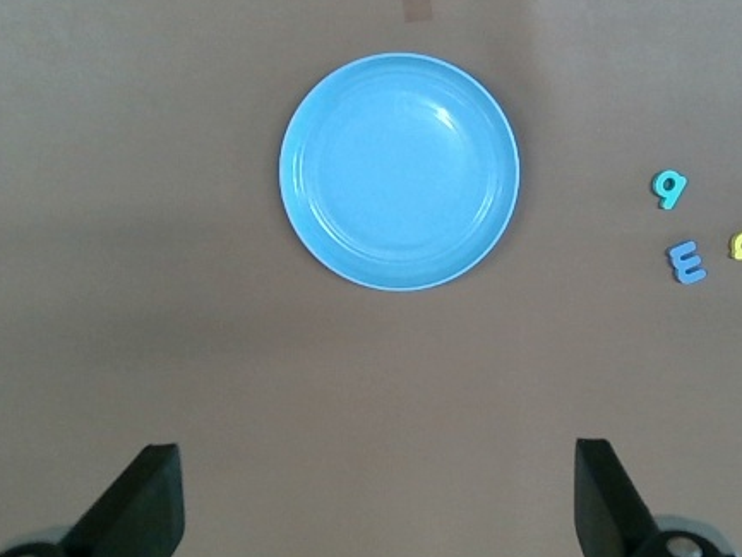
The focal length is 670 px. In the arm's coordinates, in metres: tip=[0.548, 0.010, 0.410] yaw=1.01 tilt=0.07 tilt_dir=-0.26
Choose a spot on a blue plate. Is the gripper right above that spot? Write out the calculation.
Blue plate: pixel (401, 168)
Going straight down, the gripper lands at: (401, 201)
Gap right in the image ~ 0.001 m
Gap up in the image ~ 0.029 m
Image right, in the arm's axes = (cos(yaw), sin(yaw)) = (cos(1.01), sin(1.01)) = (0.532, 0.847)
Image up, in the arm's axes = (-sin(yaw), cos(yaw)) = (-0.847, 0.532)
Move = gap right * image right + gap up * image up = 0.001 * (0.532, 0.847) + 0.029 * (-0.847, 0.532) = (-0.024, 0.016) m
Goal = tip + move = (0.548, 0.010) + (-0.024, 0.016) = (0.524, 0.026) m
Distance to move = sqrt((-0.024)**2 + 0.016**2) = 0.029 m
Lined up (within 0.02 m)? 0.029 >= 0.02, so no
